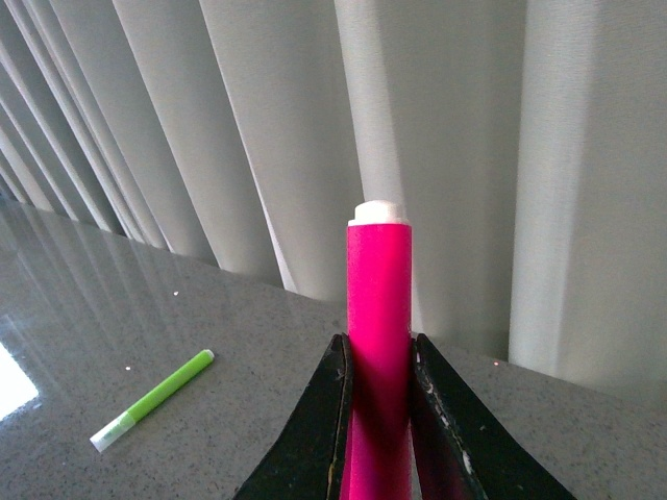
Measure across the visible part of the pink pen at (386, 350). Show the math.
Real size ~ 1.2 cm
Endpoints: (352, 350), (408, 350)
Size in the image = 408 - 352 = 56 px
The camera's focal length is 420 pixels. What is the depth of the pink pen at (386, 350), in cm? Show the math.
Distance from the camera = focal length * real size / size in the image = 420 * 1.2 / 56 = 9.0 cm
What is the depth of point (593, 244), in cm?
27.7
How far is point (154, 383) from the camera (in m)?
0.443
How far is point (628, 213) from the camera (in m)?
0.264
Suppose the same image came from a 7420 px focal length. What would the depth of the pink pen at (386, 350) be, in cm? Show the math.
Distance from the camera = focal length * real size / size in the image = 7420 * 1.2 / 56 = 159.0 cm
